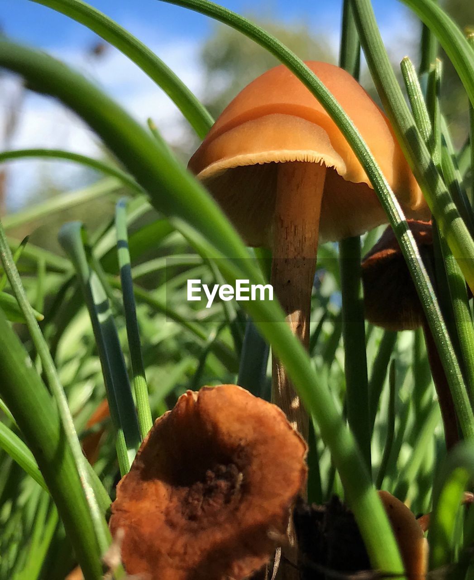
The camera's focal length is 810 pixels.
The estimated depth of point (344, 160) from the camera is 11.0 centimeters.
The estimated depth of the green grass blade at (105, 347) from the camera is 11.1 centimeters.
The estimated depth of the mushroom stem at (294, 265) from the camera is 12.1 centimeters.
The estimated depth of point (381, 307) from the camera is 14.1 centimeters.
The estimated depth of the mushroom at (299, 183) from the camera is 12.1 centimeters.
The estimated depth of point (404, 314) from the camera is 13.5 centimeters.
